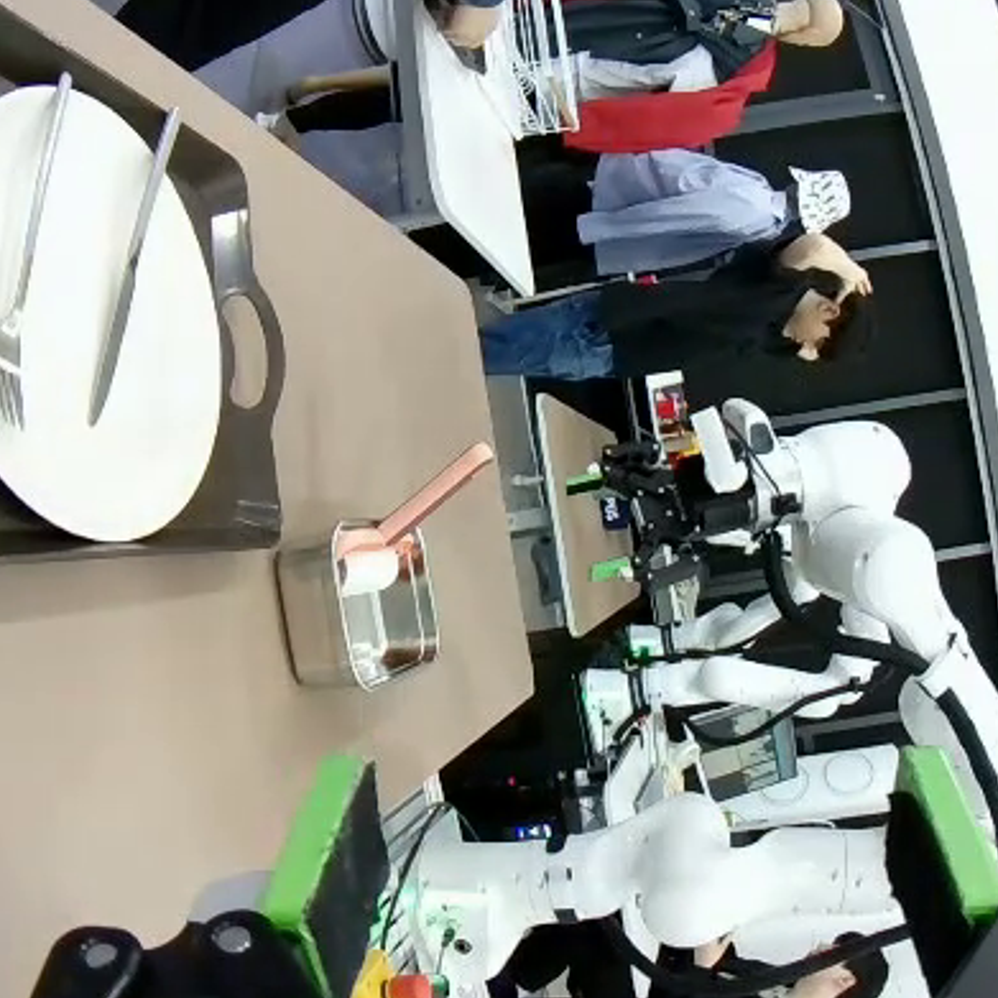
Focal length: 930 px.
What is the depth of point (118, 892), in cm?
40.5
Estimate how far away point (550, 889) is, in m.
1.06
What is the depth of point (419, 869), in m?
1.09
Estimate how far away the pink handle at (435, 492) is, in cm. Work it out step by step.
True span ≈ 12.3 cm
Opposite edges: (358, 548), (491, 453)
Apparent span = √((491 - 358)² + (548 - 453)²) = 163 px
Depth = focal length × true span / apparent span = 930 × 12.3 / 163 = 70.2 cm
